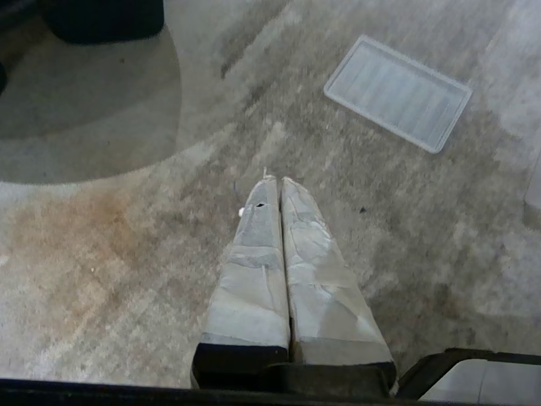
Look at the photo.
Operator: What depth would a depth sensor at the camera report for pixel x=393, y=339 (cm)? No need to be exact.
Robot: I'd estimate 63 cm.
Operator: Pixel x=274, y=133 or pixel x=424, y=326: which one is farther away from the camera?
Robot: Pixel x=274, y=133 is further.
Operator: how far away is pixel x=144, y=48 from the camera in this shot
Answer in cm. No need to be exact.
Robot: That's 80 cm.
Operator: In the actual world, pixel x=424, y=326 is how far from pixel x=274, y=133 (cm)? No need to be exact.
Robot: Around 45 cm.
